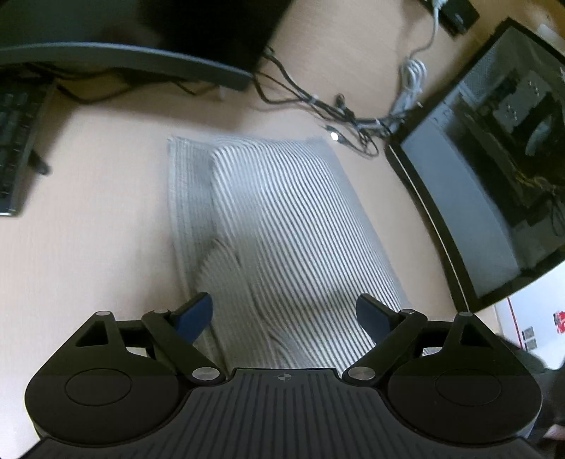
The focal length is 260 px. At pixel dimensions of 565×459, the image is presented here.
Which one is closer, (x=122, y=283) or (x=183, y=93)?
(x=122, y=283)

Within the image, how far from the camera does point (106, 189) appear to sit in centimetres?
18.4

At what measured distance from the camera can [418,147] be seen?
42.8 centimetres

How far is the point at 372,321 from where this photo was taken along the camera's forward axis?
11.3 cm

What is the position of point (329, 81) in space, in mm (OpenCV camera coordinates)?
(82, -271, 415)

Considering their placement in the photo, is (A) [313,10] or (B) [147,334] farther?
(A) [313,10]

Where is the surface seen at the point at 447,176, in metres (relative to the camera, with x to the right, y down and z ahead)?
(0.274, -0.096, 0.378)

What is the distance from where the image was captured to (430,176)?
40.6 centimetres

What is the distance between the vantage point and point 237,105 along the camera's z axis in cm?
33.7

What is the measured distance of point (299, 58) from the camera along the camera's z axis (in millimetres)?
366

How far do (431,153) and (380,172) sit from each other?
0.10 m

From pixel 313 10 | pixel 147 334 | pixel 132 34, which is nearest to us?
pixel 147 334

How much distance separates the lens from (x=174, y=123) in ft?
0.86

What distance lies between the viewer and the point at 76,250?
14.8cm

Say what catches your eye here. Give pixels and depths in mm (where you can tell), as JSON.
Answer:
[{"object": "beige table", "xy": [88, 254], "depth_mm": 152}, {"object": "grey-and-white striped garment", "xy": [283, 230]}, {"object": "dark glass-sided computer case", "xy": [494, 170]}, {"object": "keyboard", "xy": [18, 141]}]

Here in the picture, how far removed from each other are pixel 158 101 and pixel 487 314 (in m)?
0.66

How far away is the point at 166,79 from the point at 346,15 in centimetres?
28.9

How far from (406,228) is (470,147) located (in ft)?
0.61
